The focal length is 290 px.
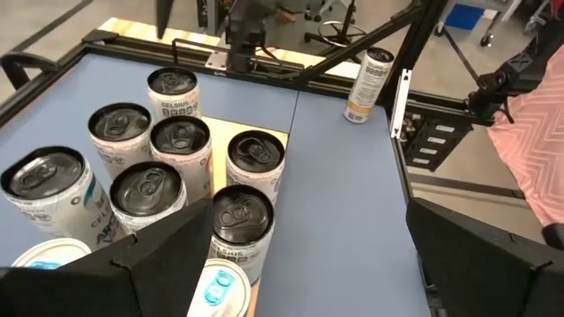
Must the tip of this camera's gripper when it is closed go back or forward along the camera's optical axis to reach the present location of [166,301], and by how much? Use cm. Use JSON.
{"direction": "back", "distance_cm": 3.7}

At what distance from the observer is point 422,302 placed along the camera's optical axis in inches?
15.83

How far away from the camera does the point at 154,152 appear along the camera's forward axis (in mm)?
253

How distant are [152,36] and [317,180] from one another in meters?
0.608

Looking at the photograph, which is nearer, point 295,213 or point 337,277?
point 337,277

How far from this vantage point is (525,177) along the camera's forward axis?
1.980m

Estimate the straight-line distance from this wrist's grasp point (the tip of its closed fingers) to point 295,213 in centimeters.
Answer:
36.4

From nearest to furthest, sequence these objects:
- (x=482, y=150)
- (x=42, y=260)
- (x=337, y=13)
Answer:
(x=42, y=260) → (x=482, y=150) → (x=337, y=13)

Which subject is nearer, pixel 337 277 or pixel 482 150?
pixel 337 277

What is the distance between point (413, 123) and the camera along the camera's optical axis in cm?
76.0

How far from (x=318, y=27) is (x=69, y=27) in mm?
2152

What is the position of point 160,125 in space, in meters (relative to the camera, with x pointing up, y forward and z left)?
(0.033, 0.269, 0.118)

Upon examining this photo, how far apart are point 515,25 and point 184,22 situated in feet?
15.238

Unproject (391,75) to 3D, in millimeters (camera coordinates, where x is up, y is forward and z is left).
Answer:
(200, 664, -250)

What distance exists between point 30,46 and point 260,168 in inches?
99.68

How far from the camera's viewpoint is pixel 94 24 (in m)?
2.303

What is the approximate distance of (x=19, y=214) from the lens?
1.276 feet

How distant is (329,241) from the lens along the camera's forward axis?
0.443 meters

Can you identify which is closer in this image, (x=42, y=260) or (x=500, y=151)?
(x=42, y=260)

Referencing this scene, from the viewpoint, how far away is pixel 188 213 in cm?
9.0

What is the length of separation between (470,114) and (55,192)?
84.8cm

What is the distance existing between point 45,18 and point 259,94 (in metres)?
2.582

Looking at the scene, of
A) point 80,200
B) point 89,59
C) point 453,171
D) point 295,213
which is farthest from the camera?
point 453,171

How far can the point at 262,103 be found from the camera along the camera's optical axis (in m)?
0.647

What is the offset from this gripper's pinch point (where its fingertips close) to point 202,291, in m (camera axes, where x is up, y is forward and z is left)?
(-0.071, 0.086, 0.067)

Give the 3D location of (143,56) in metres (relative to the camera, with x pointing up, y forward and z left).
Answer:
(0.249, 0.677, 0.339)

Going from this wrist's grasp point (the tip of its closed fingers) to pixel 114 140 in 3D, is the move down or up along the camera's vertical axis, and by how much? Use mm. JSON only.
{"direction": "up", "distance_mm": 37}
